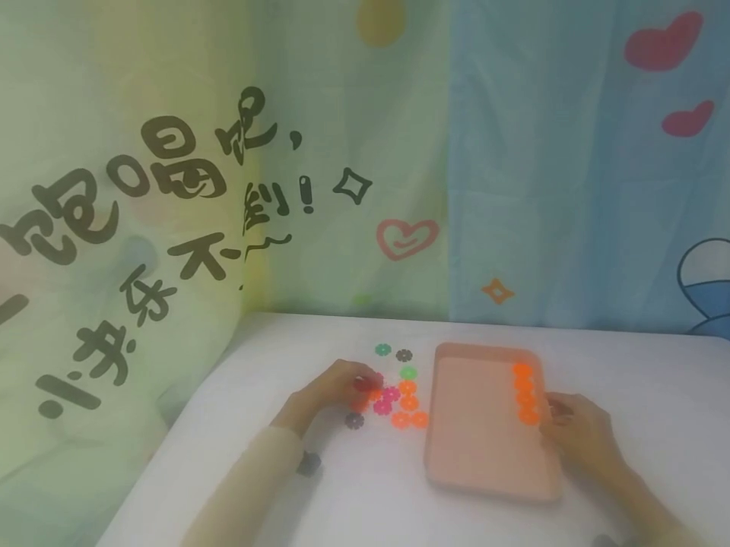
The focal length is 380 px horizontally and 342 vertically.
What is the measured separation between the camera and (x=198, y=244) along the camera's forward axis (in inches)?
24.50

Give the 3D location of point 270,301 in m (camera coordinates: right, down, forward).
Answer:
(-0.212, 0.071, 0.853)

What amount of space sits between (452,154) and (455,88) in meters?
0.102

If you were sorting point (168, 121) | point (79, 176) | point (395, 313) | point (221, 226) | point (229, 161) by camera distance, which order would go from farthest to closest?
point (395, 313)
point (221, 226)
point (229, 161)
point (168, 121)
point (79, 176)

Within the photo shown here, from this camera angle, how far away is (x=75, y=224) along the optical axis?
18.21 inches

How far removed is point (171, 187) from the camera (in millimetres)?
557

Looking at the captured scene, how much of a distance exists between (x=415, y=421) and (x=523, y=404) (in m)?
0.182

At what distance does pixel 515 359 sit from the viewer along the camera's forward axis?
683 mm

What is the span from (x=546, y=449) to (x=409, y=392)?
22.9cm

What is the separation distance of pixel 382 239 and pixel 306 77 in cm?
31.7

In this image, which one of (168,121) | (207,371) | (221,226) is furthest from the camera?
(207,371)

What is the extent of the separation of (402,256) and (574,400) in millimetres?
386

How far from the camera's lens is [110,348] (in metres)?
0.517

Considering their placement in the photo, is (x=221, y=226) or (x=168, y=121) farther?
(x=221, y=226)

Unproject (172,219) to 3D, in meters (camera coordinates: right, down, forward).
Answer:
(-0.294, -0.093, 0.582)

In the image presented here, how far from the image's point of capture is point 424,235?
712mm

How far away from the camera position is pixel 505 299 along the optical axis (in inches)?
28.72

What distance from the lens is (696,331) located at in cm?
70.9

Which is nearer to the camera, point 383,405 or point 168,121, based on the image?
point 168,121

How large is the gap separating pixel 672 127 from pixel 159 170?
0.704m

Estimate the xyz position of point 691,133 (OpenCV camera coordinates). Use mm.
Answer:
(440, -210, 497)

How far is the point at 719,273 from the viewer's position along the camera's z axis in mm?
642

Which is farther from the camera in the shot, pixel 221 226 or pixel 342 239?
pixel 342 239
